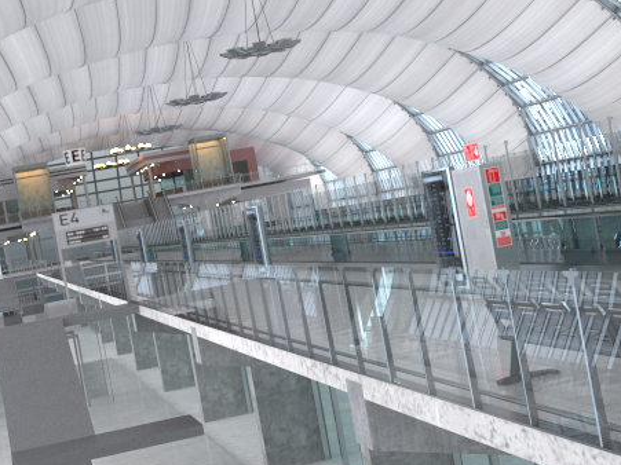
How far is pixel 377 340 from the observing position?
36.4 feet

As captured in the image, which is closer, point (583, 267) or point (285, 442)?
point (583, 267)

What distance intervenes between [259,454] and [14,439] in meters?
11.5

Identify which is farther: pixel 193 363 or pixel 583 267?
pixel 193 363

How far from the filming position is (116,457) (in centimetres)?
3765

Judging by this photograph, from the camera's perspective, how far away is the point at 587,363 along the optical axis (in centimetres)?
718

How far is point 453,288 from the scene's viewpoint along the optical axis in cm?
903

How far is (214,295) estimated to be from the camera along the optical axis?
62.5 ft

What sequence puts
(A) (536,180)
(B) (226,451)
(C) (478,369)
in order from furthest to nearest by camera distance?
(B) (226,451) → (A) (536,180) → (C) (478,369)

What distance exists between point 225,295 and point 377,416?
650 centimetres

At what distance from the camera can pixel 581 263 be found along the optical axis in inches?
682

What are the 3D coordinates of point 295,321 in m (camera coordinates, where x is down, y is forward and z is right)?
(1.02, 14.08, -0.18)

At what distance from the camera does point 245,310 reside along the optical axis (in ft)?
55.1

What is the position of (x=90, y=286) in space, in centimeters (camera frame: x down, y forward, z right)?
(198, 4420, -802)

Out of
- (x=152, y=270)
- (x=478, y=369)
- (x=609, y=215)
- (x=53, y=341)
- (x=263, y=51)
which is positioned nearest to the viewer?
(x=478, y=369)

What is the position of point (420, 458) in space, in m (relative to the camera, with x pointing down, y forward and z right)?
(4.17, 22.64, 2.02)

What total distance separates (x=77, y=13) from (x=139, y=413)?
2278 cm

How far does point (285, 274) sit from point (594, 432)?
23.5 ft

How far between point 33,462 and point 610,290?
17513 millimetres

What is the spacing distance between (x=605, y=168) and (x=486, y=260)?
3267 millimetres

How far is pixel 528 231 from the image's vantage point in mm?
18817

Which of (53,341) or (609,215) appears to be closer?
(609,215)

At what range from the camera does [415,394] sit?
34.1 ft
